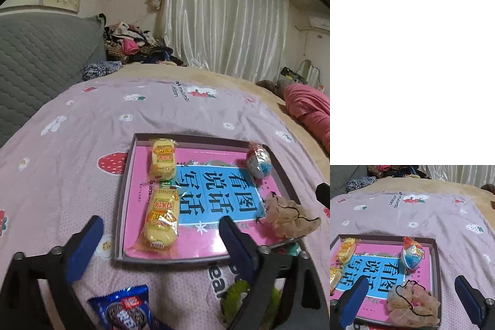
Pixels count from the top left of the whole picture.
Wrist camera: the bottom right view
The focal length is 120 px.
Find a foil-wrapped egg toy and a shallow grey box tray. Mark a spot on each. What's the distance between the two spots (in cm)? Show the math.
Foil-wrapped egg toy: at (412, 254), depth ≈ 25.9 cm
Shallow grey box tray: at (437, 263), depth ≈ 26.6 cm
Difference across the image ≈ 6.1 cm
Depth difference = 26.6 − 25.9 = 0.7 cm
Total distance = √(difference across the image² + depth difference²) = √(6.1² + 0.7²) = 6.1 cm
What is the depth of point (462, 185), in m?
1.152
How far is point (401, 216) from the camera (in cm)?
46.8
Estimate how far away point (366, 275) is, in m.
0.259
